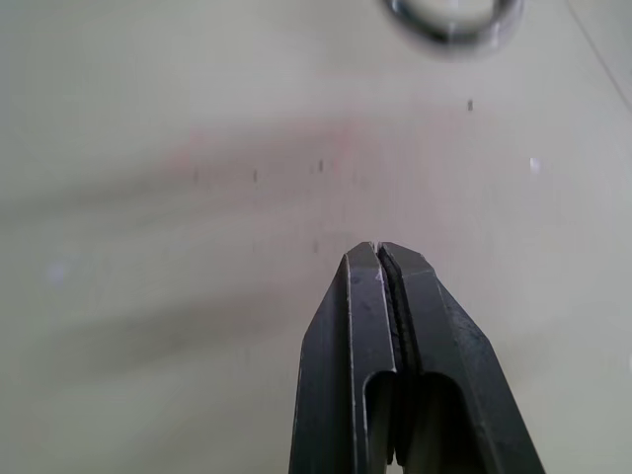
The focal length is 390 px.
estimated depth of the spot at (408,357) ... 0.061 metres
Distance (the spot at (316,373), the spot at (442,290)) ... 0.026 metres
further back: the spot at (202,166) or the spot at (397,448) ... The spot at (202,166)
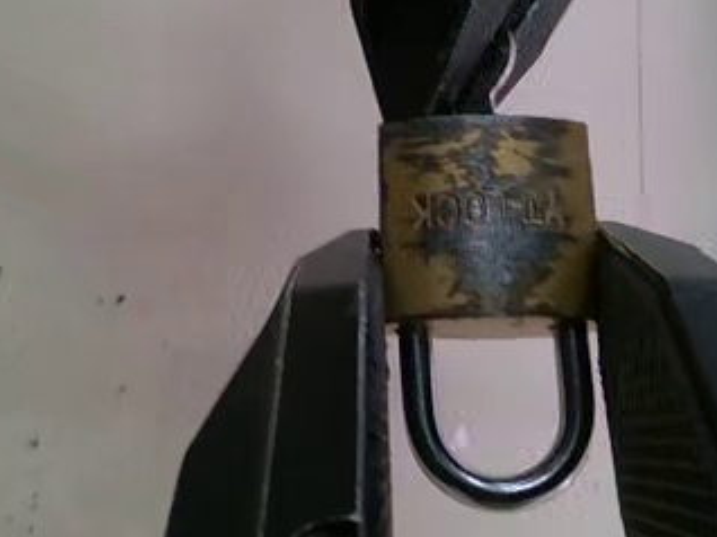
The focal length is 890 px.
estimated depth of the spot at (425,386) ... 0.098 metres
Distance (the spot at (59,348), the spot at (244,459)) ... 0.101 metres
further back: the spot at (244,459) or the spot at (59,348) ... The spot at (59,348)
